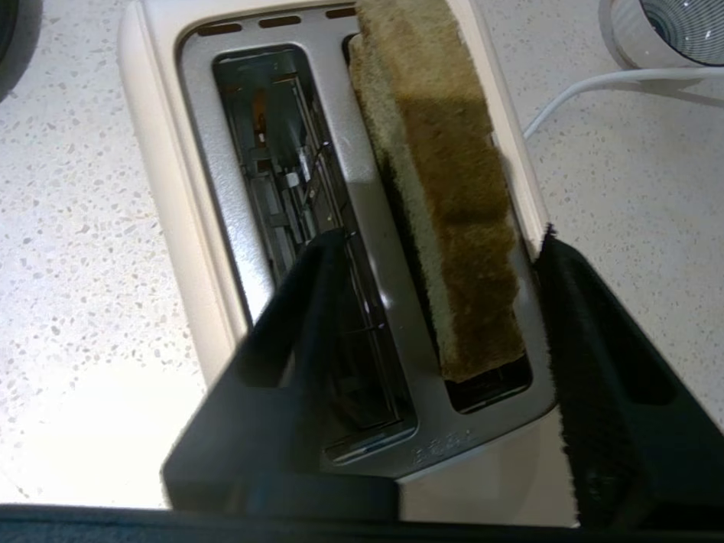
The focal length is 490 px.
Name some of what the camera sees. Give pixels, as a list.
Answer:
- bread (459,217)

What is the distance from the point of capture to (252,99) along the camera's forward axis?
6.09 inches

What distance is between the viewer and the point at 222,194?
0.150m

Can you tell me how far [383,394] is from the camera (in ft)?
0.517

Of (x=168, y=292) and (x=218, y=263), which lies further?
(x=168, y=292)

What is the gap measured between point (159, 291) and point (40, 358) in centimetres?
6.9

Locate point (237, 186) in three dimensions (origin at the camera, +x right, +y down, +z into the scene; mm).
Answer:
(-37, -25, 150)

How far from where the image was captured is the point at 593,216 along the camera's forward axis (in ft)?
1.209

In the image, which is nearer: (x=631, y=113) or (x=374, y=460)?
(x=374, y=460)

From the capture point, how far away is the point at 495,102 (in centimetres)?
16.8

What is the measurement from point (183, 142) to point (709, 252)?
41.6cm

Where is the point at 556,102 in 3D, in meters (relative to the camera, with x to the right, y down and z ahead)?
(0.149, -0.129, 0.367)

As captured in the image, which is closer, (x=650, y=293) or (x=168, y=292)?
(x=168, y=292)

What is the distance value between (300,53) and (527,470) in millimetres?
298

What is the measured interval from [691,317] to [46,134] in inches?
18.37

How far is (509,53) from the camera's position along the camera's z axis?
0.363 m

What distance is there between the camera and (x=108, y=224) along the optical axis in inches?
11.59

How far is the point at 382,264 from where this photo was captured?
15.5cm
